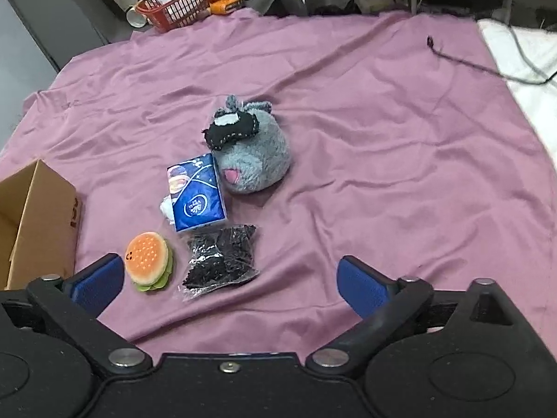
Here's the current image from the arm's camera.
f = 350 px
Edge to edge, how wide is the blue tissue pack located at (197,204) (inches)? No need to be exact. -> 2
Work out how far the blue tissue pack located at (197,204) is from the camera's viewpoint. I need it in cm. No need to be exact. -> 33
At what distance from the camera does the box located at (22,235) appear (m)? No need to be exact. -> 0.33
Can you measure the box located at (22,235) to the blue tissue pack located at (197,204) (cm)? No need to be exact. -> 20
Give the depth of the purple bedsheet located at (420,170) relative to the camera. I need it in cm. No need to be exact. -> 32
